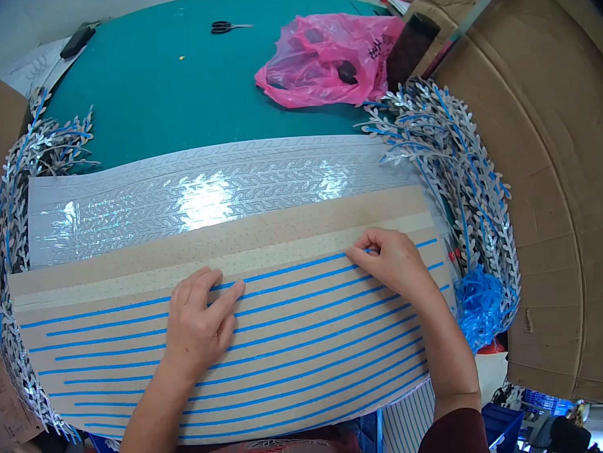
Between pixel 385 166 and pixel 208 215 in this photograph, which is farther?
pixel 385 166

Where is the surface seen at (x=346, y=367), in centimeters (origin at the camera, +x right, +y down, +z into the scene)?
(7.0, 21.3, 32.8)

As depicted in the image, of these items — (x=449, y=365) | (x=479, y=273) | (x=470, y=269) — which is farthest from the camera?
(x=470, y=269)

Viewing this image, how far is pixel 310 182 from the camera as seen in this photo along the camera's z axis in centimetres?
40.7

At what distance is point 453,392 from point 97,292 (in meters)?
0.587

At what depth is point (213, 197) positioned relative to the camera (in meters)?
0.370

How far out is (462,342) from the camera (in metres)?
0.276

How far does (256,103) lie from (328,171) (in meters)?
0.197

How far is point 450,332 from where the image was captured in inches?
10.94

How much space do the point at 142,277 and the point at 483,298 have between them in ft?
1.847

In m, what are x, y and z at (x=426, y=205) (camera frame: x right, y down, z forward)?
(0.242, -0.043, 0.435)

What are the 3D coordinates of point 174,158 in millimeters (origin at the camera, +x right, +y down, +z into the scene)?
(-216, -118, 373)

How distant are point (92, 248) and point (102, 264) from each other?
3.6 cm

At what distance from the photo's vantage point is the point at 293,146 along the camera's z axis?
42.2 cm

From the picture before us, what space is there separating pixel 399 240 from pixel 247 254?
220mm

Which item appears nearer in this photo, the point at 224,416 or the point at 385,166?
the point at 224,416

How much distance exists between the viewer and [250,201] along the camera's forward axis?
379 millimetres

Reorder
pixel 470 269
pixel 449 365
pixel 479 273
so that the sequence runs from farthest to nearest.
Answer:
pixel 470 269 > pixel 479 273 > pixel 449 365

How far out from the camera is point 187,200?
1.177 ft

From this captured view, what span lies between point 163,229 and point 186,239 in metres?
0.043

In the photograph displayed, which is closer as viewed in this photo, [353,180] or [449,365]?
[449,365]

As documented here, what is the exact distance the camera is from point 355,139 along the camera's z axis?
0.453 metres

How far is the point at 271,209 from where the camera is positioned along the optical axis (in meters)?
0.384
